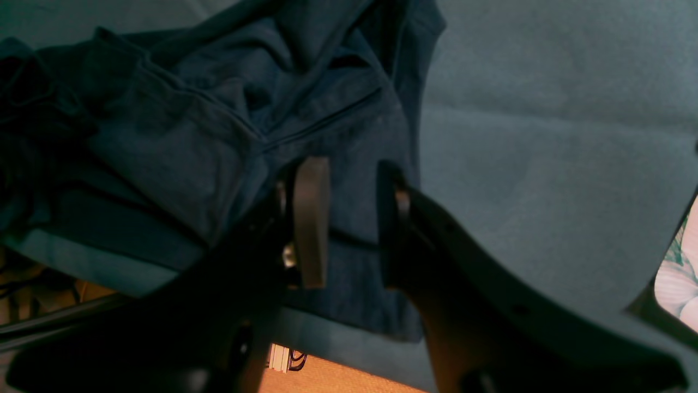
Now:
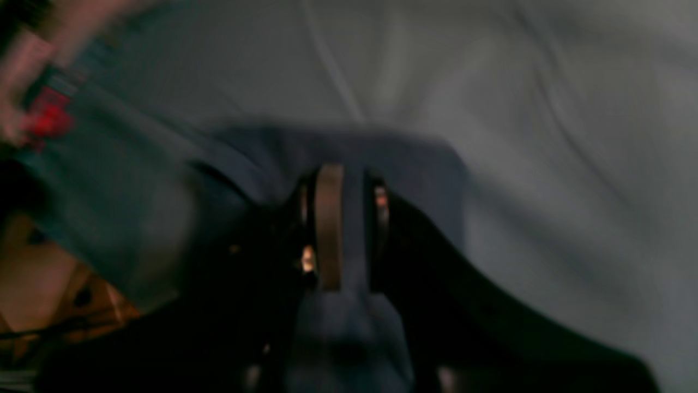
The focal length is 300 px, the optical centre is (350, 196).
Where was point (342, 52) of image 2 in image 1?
out of view
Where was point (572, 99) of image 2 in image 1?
out of view
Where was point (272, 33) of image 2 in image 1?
out of view
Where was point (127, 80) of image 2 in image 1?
out of view
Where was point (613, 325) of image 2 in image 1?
[440, 55]
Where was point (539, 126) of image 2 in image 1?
out of view
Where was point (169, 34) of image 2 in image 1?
out of view
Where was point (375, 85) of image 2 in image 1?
out of view
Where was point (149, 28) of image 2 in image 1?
out of view
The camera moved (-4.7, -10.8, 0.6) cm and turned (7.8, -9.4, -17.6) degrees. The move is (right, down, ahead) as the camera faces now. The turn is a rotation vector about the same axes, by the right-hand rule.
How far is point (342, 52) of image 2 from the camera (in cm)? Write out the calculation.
Match in image 1: out of view, so can't triangulate
Depth by eye ≈ 28.9 cm
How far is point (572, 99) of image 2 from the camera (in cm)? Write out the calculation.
Match in image 1: out of view, so can't triangulate
Depth by eye ≈ 20.3 cm
